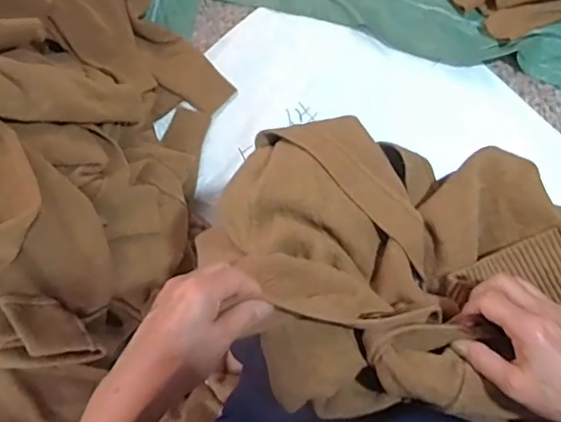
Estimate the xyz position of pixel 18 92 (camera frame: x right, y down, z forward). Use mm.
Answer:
(-354, -162, 756)

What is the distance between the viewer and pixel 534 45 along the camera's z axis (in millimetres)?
1039

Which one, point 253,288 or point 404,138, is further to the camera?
point 404,138

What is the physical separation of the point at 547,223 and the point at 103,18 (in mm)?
807

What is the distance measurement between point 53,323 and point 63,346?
3.4cm

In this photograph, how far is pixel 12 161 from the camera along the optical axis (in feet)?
2.365

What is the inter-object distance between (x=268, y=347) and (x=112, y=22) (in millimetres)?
729

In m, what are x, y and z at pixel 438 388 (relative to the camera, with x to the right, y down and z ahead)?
(0.130, 0.145, 0.460)

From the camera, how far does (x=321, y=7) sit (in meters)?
1.072

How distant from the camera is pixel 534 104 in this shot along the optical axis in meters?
1.020

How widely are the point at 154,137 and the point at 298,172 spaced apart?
1.728 ft

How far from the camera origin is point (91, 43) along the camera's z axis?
961mm

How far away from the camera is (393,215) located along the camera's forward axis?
541mm

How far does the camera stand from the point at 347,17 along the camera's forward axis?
1059mm

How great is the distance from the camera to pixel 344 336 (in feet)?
1.581

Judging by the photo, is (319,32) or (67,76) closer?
(67,76)

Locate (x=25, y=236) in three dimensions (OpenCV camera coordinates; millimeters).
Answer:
(-314, 31, 698)

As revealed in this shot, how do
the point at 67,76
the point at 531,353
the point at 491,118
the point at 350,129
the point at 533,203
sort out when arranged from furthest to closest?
the point at 491,118 → the point at 67,76 → the point at 350,129 → the point at 533,203 → the point at 531,353

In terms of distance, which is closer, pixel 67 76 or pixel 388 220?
pixel 388 220

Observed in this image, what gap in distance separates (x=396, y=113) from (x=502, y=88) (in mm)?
206

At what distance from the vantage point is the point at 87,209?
786mm

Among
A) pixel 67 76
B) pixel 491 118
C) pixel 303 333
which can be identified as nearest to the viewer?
pixel 303 333

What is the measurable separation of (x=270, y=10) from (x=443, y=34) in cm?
34.6
